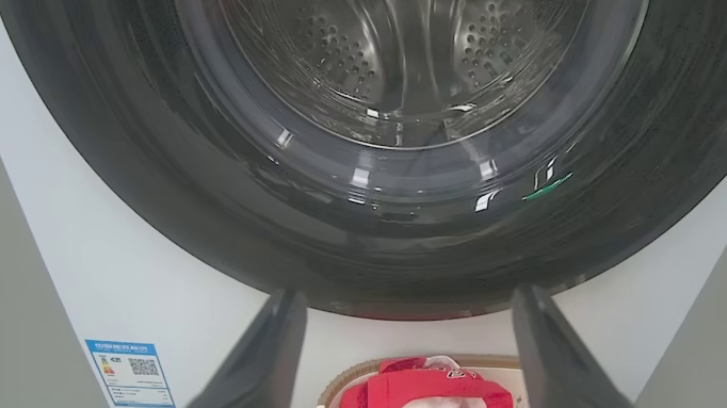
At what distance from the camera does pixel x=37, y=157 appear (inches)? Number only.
16.0
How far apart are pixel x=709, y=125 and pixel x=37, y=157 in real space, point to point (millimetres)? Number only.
487
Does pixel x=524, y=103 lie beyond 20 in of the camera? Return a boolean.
False
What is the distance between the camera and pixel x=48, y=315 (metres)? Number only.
0.657
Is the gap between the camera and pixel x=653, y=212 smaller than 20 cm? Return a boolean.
False
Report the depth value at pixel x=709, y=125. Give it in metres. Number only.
0.344
